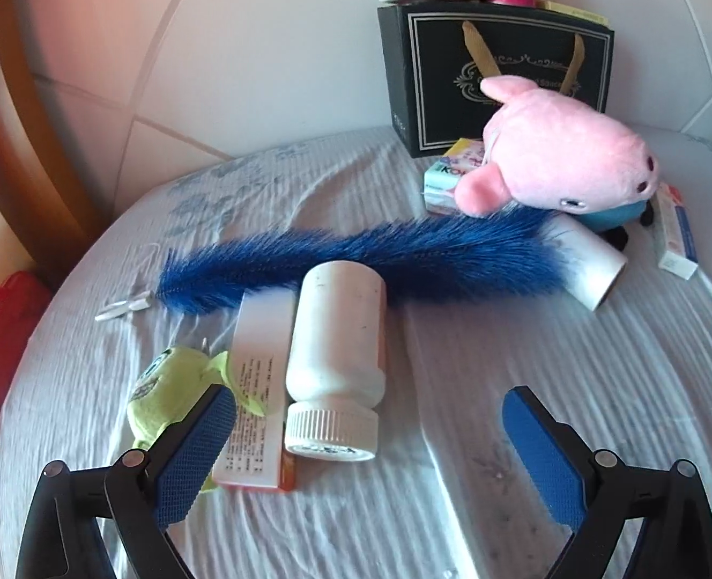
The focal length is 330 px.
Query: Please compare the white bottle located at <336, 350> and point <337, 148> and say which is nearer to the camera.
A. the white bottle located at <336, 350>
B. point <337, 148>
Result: A. the white bottle located at <336, 350>
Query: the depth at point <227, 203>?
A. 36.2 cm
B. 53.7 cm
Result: A. 36.2 cm
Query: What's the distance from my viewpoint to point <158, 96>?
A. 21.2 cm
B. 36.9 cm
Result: B. 36.9 cm
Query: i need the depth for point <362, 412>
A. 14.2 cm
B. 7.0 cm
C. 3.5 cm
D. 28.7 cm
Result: A. 14.2 cm
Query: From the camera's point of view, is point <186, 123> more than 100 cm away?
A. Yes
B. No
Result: B. No
